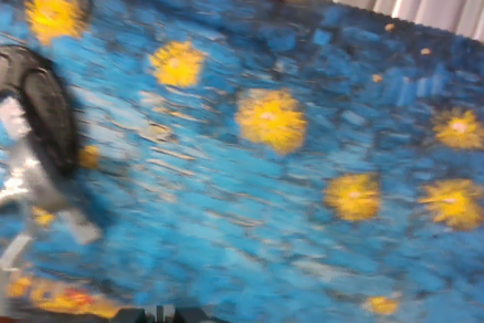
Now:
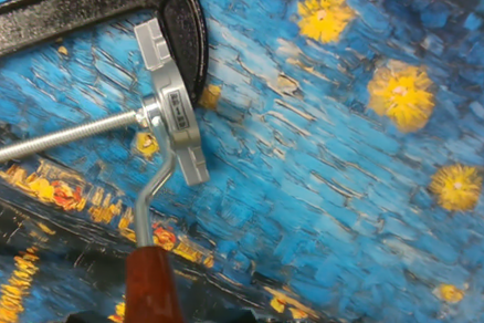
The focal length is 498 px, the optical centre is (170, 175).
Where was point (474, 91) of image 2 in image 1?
[342, 101]
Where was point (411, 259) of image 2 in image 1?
[328, 277]
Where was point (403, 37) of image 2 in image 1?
[255, 66]
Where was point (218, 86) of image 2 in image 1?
[94, 146]
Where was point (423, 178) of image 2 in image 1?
[315, 194]
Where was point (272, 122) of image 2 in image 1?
[153, 169]
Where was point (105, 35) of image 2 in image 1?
out of view
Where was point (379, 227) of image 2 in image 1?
[285, 250]
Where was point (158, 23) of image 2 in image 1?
[16, 101]
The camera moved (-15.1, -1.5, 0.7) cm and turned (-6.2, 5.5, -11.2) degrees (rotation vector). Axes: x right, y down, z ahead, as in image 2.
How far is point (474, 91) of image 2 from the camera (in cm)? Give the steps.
Same point in image 1: (342, 101)
Lens distortion: small
Without the rotation = (342, 101) rotated by (6.2, -5.5, 11.2) degrees = (309, 78)
Parallax in x = 309 − 474 = -165 px
Pixels from centre = 309 − 170 = 139 px
Depth = (focal length × move right − pixels from centre × move ahead) / parallax = (498 × (-15.1) − 139 × 0.7) / (-165) = (-7519.8 − 97.3) / (-165) = -7617.1 / (-165) = 46.2 cm
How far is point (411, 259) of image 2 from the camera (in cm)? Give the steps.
Same point in image 1: (328, 277)
Lens distortion: small
Without the rotation = (328, 277) rotated by (6.2, -5.5, 11.2) degrees = (258, 243)
Parallax in x = 258 − 411 = -153 px
Pixels from centre = 258 − 170 = 88 px
Depth = (focal length × move right − pixels from centre × move ahead) / parallax = (498 × (-15.1) − 88 × 0.7) / (-153) = (-7519.8 − 61.6) / (-153) = -7581.4 / (-153) = 49.6 cm
